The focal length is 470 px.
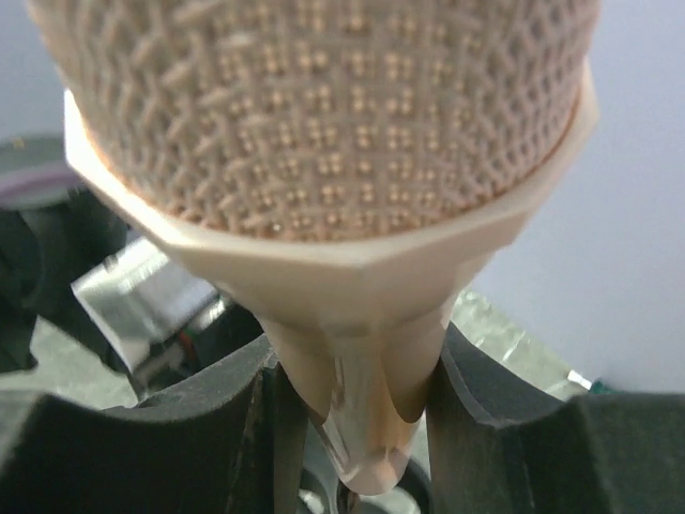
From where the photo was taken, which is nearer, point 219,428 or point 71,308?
point 219,428

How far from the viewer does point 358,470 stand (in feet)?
0.383

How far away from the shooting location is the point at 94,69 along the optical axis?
51 mm

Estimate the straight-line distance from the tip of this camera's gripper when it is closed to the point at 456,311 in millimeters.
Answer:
549

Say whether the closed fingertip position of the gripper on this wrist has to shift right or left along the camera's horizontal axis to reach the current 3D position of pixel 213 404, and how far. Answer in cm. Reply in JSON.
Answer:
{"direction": "left", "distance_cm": 2.8}

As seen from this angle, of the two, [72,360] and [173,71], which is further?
[72,360]

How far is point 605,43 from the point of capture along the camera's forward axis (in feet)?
1.216

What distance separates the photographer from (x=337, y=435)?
107 millimetres

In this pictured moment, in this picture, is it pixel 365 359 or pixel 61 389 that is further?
pixel 61 389

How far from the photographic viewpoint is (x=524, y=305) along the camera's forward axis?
0.620m

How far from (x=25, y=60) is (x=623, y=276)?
2.475ft

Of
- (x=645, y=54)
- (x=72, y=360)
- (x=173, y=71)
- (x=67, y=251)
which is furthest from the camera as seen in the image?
(x=72, y=360)

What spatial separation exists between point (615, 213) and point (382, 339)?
17.95 inches

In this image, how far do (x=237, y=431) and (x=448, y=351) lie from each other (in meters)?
0.048

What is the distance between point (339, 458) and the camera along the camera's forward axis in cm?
11.6

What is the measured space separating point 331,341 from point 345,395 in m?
0.022

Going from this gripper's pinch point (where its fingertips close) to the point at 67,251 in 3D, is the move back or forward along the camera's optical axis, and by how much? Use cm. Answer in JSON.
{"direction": "forward", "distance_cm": 8.9}

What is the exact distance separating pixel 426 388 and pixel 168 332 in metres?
0.126

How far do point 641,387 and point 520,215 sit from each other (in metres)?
0.589

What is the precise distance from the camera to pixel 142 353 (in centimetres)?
19.9

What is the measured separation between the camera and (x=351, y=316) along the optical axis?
6.8 centimetres

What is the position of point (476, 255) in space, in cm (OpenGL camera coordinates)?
(1.9, 0.0, -6.4)

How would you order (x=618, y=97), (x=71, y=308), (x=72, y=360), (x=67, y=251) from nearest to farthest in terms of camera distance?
(x=67, y=251) → (x=71, y=308) → (x=618, y=97) → (x=72, y=360)

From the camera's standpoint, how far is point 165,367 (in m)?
0.219

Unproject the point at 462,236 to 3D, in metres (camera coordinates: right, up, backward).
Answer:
(0.016, 0.003, -0.059)

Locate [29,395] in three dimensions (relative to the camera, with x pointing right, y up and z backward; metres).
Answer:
(-0.023, -0.010, -0.037)

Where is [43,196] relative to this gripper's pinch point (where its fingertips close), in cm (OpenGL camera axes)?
(-14.0, 4.5, -6.8)
